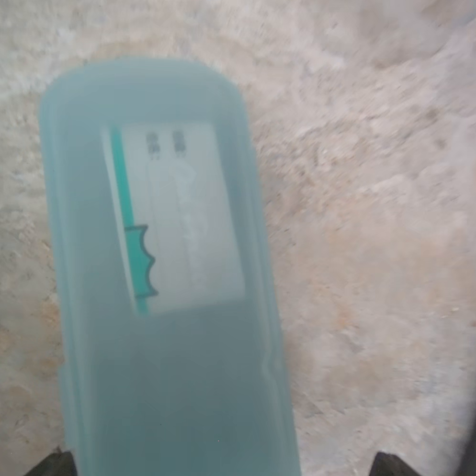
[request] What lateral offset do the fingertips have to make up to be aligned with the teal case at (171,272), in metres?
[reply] left 0.02
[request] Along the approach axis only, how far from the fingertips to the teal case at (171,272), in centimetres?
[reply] 4
